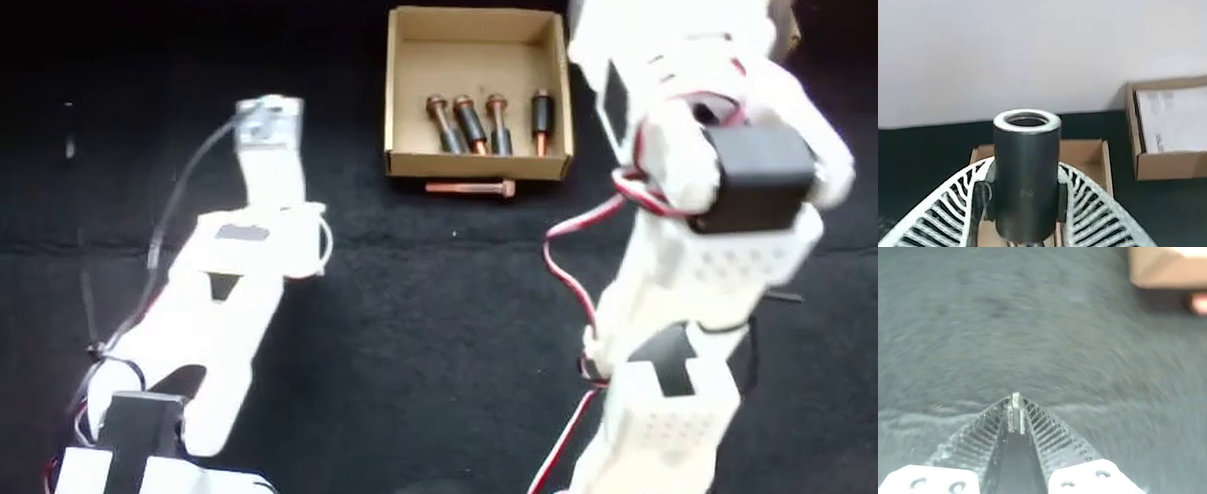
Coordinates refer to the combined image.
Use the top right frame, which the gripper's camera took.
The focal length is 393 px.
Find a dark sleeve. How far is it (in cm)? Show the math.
Location: (1027, 146)
Edges: (1027, 109), (1027, 244)
Span in pixels = 244 - 109 = 135 px
Actual span ≈ 4.1 cm
Depth = focal length × actual span / span in pixels = 393 × 4.1 / 135 = 11.9 cm
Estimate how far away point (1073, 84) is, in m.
0.476
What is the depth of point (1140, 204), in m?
0.417
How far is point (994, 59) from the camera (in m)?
0.453
